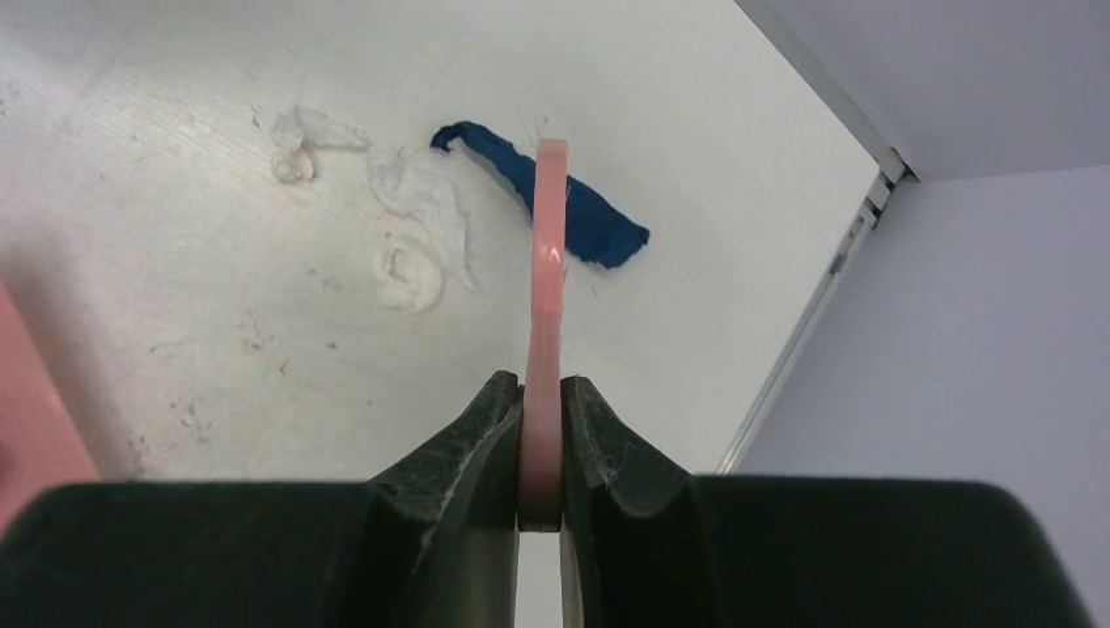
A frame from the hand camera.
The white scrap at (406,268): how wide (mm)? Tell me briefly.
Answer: Somewhere near 41 millimetres.
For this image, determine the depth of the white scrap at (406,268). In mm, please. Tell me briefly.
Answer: Close to 350 millimetres.
